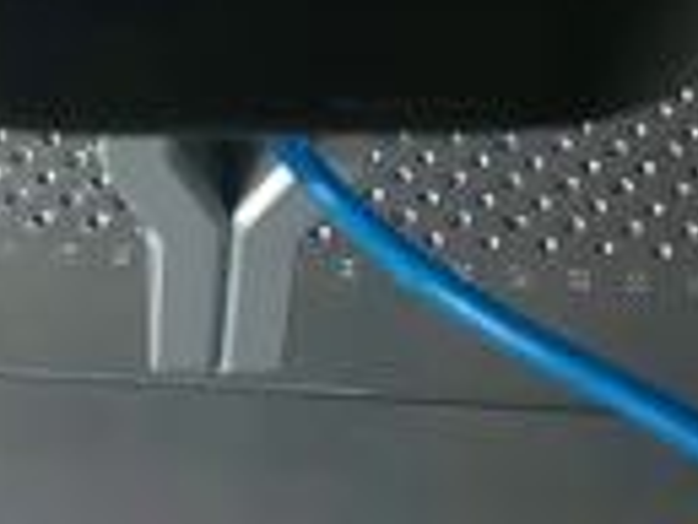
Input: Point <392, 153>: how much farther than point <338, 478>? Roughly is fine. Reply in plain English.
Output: It's 4 inches deeper.
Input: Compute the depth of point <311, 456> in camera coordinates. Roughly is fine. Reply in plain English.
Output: 21 inches, roughly.
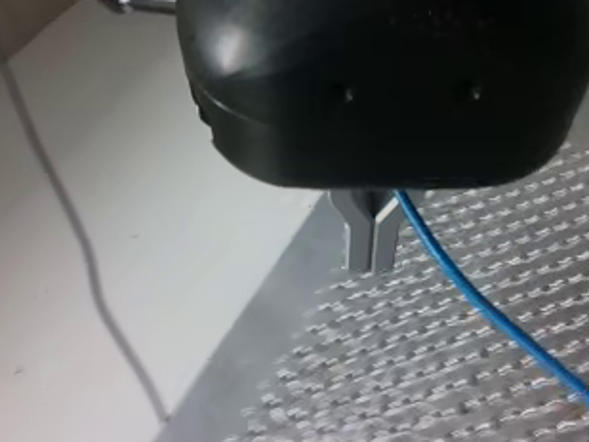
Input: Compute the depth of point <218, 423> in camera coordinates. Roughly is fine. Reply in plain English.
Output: 15 inches, roughly.
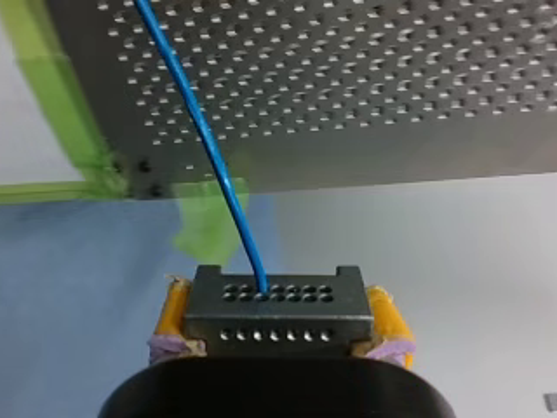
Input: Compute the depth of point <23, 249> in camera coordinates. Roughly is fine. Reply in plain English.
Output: 24 inches, roughly.
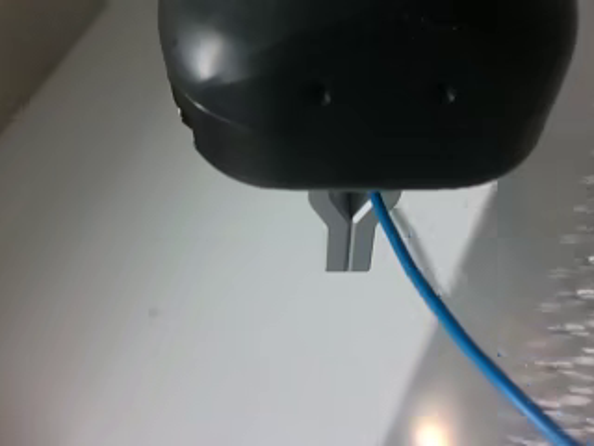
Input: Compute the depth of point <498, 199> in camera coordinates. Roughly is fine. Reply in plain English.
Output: 13 inches, roughly.
